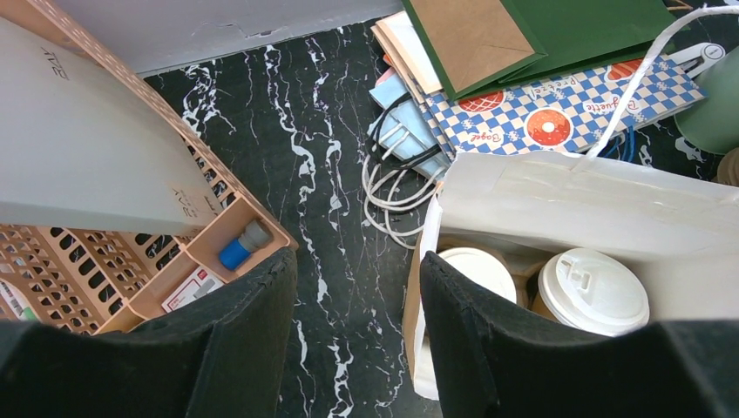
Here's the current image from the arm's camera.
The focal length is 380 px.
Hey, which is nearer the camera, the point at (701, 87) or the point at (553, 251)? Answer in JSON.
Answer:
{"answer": "point at (553, 251)"}
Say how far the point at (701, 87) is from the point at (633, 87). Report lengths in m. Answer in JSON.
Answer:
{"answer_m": 0.361}
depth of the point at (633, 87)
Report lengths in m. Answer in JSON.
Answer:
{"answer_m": 0.187}
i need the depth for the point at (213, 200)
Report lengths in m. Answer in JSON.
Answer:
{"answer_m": 0.473}
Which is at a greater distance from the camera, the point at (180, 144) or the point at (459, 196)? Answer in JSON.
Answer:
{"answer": "point at (180, 144)"}
